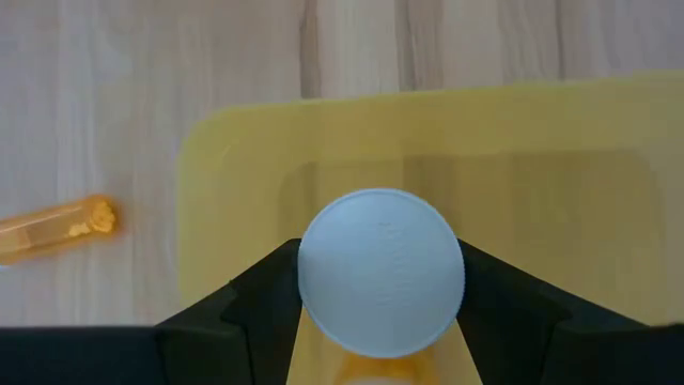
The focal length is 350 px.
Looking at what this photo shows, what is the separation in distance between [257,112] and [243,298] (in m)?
0.12

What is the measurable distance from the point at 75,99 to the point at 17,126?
0.04m

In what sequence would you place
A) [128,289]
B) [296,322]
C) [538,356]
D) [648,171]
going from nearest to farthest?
[538,356], [296,322], [648,171], [128,289]

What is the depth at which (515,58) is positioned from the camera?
155 millimetres

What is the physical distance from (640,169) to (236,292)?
16.8 centimetres

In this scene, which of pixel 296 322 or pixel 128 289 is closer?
pixel 296 322

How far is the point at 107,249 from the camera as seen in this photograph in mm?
180

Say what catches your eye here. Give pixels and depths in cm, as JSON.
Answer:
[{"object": "white cap", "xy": [382, 273], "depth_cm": 9.1}, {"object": "yellow bin", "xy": [513, 140], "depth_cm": 15.3}]

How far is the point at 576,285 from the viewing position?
0.15 metres

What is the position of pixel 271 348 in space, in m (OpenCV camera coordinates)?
(-0.016, 0.033, 0.075)

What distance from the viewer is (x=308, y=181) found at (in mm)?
166

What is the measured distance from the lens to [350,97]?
16.5 cm

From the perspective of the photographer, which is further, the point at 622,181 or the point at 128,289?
the point at 128,289

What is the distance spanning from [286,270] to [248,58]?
13.0 cm

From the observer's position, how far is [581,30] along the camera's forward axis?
15.2 cm

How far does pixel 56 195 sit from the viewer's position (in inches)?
7.35

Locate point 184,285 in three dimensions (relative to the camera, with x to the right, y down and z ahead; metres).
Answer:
(-0.081, 0.045, 0.173)

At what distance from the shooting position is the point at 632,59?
14.8 centimetres
